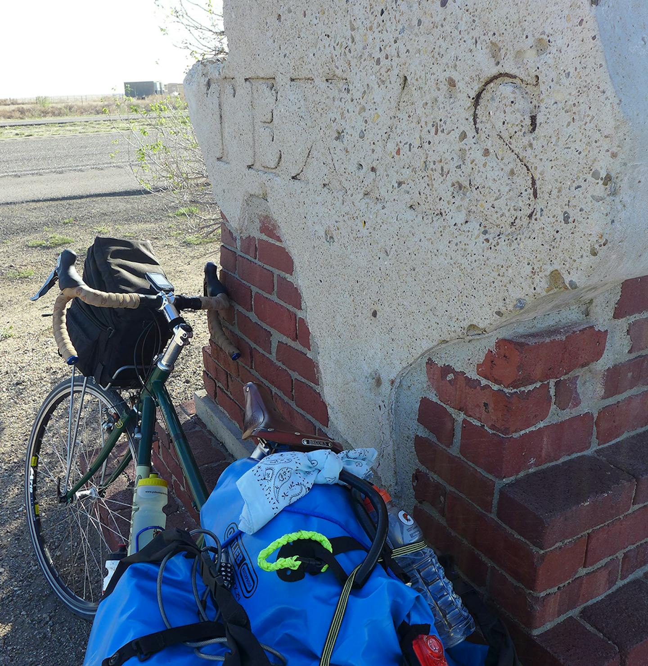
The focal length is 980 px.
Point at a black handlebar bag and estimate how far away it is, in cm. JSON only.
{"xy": [117, 324], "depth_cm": 232.9}
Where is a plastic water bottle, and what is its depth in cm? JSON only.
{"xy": [427, 576], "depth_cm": 163.9}
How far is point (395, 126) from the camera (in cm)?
176.0
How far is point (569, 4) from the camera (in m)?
1.478
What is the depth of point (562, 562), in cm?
173.9
